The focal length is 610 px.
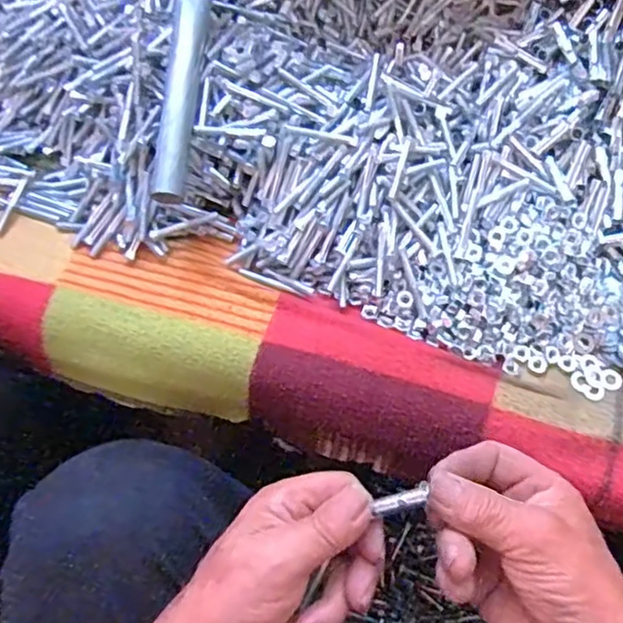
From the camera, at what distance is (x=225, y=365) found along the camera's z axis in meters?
0.486

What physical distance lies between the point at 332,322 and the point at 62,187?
0.896 feet

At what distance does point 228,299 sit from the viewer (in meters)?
0.506

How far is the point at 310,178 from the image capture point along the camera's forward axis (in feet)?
1.622

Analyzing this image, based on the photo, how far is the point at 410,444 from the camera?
0.460 m

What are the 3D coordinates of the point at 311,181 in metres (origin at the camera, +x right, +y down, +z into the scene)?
(0.002, -0.105, 0.494)

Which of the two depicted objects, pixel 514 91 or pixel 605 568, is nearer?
pixel 605 568

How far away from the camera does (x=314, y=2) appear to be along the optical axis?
1.990 ft

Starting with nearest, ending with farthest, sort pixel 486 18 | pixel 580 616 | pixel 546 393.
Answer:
pixel 580 616 → pixel 546 393 → pixel 486 18

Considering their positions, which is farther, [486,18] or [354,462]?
[486,18]

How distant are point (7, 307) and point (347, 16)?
413mm

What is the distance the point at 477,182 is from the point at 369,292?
12.5 cm

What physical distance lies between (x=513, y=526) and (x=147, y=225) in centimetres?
37.3

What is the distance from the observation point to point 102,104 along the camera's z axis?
0.552 m

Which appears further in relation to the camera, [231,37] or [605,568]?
[231,37]

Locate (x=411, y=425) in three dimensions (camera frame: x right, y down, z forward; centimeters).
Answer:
(7.7, 8.5, 45.6)

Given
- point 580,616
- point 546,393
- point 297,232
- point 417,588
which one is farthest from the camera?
point 417,588

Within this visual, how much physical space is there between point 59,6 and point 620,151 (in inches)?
20.38

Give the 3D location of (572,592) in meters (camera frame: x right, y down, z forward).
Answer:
(0.127, 0.136, 0.288)

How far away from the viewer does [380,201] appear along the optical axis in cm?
48.6

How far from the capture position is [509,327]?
0.460 m

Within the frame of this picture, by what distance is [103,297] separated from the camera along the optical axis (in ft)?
1.694

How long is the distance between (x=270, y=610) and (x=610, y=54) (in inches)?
18.78
